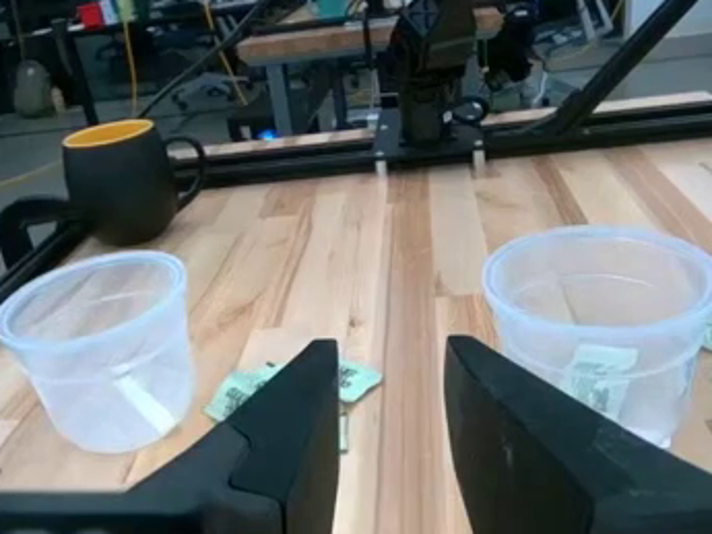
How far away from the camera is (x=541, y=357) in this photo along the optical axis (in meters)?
0.294

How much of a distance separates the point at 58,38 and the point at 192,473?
4.974 m

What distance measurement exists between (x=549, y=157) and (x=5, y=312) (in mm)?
565

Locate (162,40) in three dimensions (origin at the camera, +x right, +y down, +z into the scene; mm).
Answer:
(-1319, -1541, 4455)

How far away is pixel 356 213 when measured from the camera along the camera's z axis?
655mm

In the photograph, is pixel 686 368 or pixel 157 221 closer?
pixel 686 368

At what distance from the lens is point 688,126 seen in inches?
28.48

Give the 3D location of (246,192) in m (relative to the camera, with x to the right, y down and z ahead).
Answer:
(-0.125, -0.085, 0.756)

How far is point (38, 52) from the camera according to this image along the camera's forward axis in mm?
4778

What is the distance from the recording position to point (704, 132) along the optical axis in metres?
0.725

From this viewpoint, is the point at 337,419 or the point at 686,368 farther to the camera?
the point at 686,368

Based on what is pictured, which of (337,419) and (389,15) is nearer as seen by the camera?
(337,419)

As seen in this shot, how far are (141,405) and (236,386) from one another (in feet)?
0.207

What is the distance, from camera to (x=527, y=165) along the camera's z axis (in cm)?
71.0

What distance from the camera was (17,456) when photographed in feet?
1.254

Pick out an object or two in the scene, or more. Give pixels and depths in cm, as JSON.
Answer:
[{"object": "mug", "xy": [131, 180], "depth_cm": 61.3}]

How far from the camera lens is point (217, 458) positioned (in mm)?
66

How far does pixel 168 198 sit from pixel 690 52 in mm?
4368
